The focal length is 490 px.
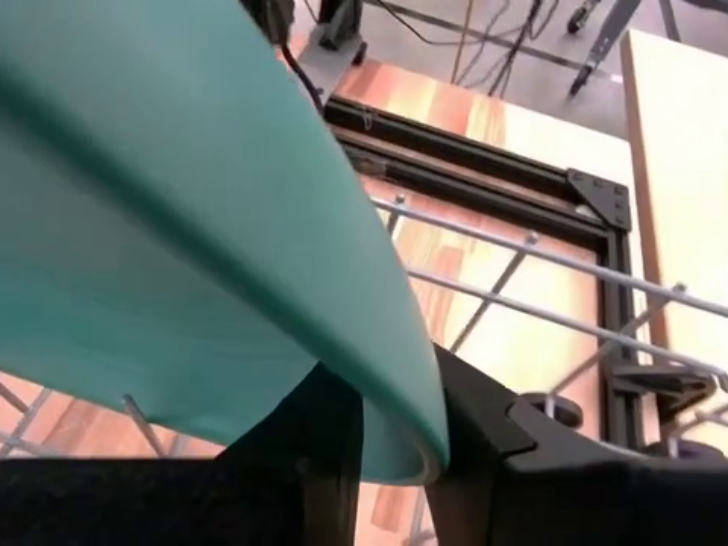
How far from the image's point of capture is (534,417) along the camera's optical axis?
0.228 feet

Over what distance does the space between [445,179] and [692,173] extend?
32.1cm

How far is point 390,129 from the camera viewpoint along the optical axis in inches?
18.60

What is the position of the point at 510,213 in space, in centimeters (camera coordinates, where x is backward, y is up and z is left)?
(-44.7, 5.3, -13.0)

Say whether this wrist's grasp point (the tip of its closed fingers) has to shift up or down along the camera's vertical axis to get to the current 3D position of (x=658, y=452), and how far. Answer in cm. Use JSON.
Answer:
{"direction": "down", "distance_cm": 9.7}

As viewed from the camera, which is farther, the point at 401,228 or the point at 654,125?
the point at 654,125

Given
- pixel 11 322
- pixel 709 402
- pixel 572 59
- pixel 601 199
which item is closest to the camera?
pixel 11 322

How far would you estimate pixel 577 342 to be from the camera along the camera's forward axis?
0.38m

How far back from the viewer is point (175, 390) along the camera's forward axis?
158 mm

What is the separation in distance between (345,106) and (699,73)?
1.894ft

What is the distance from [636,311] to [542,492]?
1.339ft

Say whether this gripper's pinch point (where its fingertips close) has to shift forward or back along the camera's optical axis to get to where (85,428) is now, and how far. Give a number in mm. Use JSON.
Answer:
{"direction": "forward", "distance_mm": 172}

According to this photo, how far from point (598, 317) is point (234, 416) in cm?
33.3

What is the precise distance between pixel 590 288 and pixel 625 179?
165 mm

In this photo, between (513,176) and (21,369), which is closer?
(21,369)

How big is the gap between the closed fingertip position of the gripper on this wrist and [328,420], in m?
0.04

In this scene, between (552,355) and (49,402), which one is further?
(552,355)

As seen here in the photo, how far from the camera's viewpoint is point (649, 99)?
0.66 m

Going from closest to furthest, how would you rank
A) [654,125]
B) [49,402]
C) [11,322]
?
[11,322]
[49,402]
[654,125]

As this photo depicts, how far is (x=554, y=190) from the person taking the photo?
1.541 ft

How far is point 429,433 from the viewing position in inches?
2.62

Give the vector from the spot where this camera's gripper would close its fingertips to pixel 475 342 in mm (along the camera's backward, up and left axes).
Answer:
(-257, -32, -76)

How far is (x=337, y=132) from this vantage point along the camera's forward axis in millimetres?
467

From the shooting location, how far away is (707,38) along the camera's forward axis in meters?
2.69

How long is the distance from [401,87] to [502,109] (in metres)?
0.11

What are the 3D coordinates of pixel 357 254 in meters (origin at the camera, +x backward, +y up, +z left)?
(-0.060, 0.002, 0.001)

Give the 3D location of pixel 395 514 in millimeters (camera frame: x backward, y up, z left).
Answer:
(-287, -142, -18)
